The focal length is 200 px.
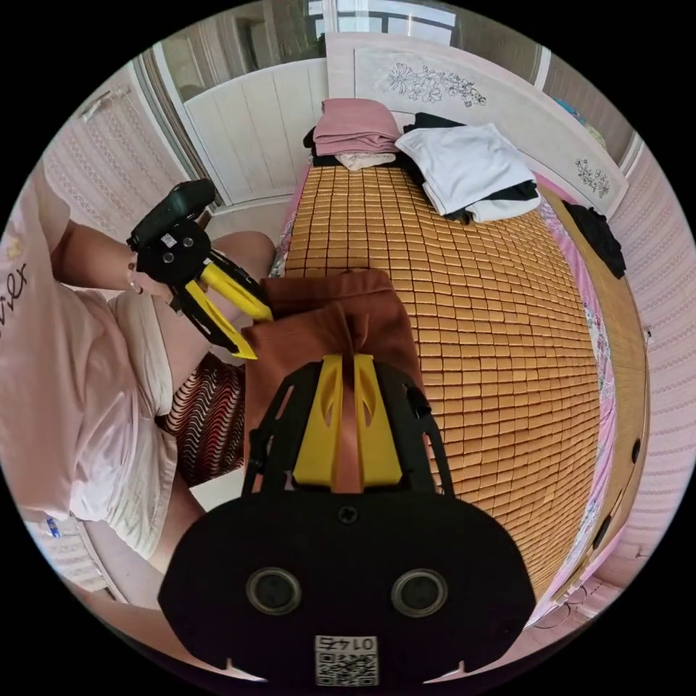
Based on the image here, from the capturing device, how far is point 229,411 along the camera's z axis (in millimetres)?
484

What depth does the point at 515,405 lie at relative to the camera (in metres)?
0.32

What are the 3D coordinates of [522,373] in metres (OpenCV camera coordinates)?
(0.359, 0.033, 0.336)

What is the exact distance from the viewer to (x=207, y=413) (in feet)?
1.39

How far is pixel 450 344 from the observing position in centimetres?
34.8

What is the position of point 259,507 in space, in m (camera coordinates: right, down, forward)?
(-0.026, 0.042, 0.044)

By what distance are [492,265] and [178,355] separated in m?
0.70

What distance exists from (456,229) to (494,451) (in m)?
0.51

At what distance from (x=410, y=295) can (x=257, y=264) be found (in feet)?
1.06

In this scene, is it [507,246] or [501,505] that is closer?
[501,505]

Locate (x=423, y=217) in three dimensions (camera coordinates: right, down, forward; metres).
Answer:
(0.178, -0.340, 0.412)

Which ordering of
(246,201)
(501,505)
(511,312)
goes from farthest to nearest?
(246,201)
(511,312)
(501,505)

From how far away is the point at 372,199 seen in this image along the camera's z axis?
42.8cm

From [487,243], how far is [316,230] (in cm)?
42.4

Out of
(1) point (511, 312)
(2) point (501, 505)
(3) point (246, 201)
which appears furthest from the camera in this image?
(3) point (246, 201)

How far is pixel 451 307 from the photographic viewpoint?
14.31 inches

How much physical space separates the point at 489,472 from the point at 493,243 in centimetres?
53.4

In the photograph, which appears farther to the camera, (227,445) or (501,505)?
(227,445)

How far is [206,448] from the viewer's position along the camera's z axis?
0.41 metres

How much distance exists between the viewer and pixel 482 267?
1.264 feet

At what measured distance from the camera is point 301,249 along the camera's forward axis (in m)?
0.39

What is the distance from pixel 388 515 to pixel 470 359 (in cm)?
36.8
